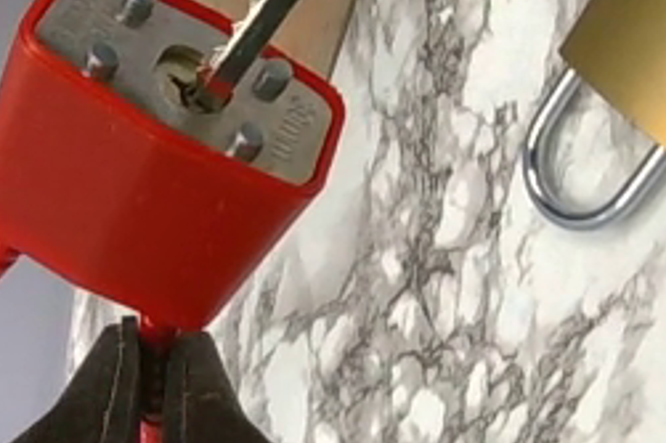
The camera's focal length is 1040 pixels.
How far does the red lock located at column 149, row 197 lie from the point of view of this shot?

Around 10.8cm.

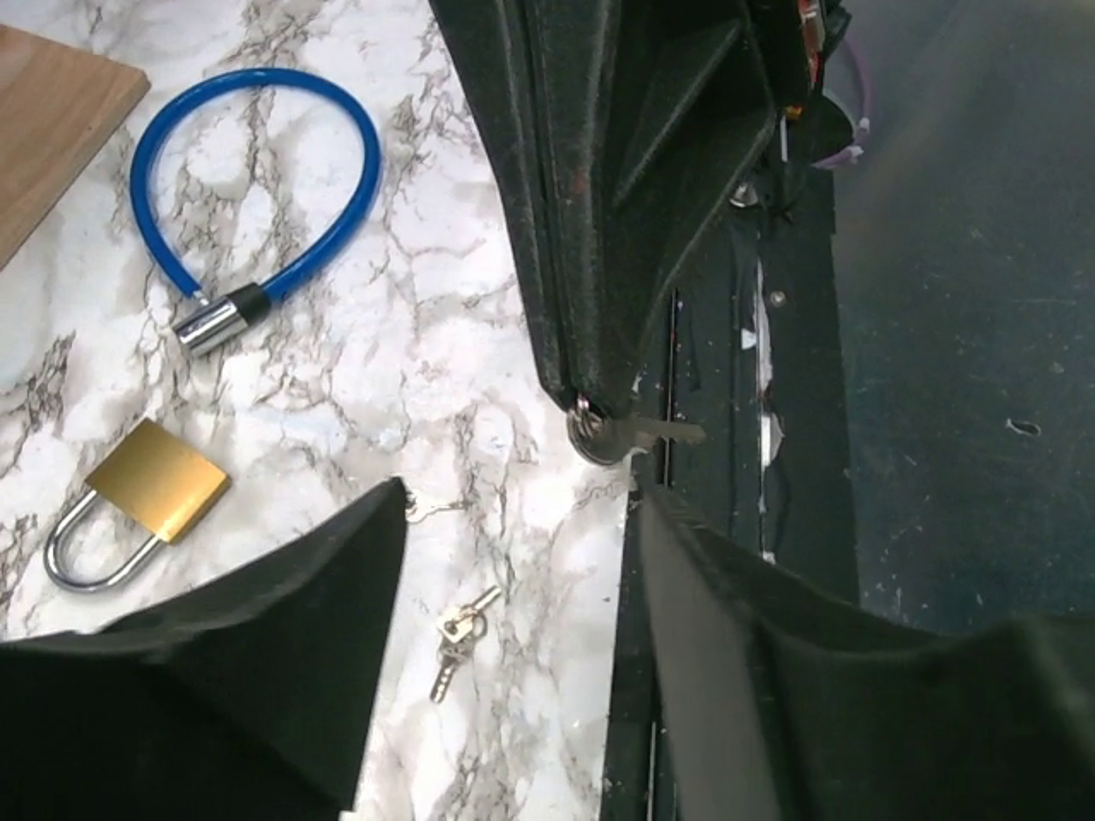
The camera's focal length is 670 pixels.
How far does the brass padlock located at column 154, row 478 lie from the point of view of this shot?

Around 39.0cm.

